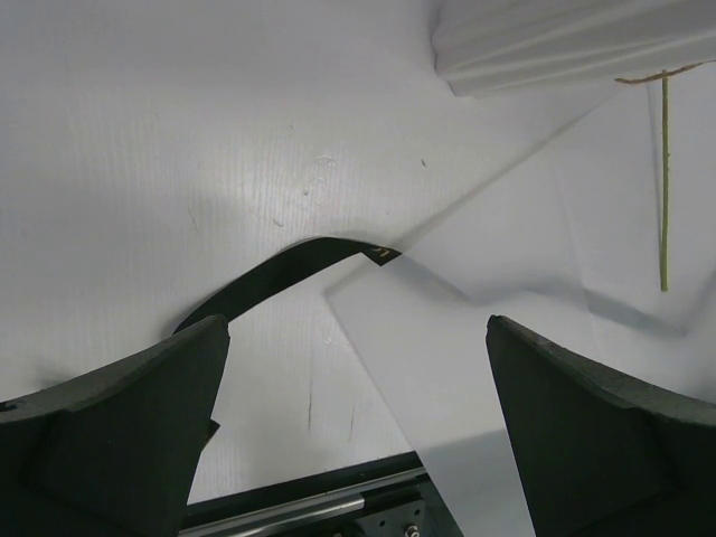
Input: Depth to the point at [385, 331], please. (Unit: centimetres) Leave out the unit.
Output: 37
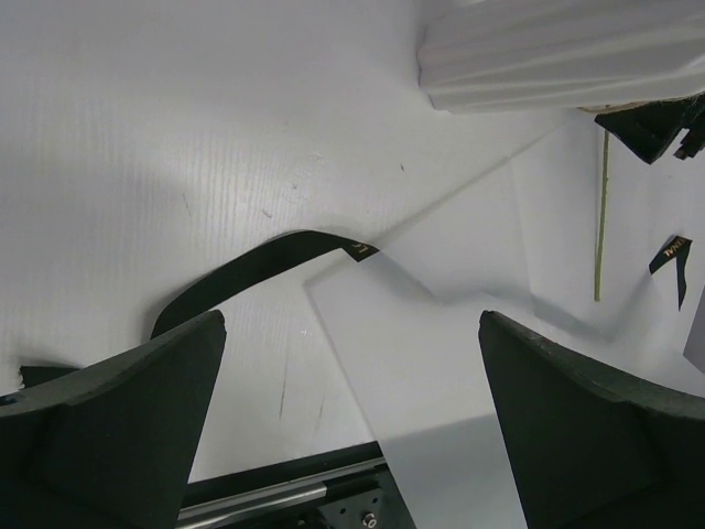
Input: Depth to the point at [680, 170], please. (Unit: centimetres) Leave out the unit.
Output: 66
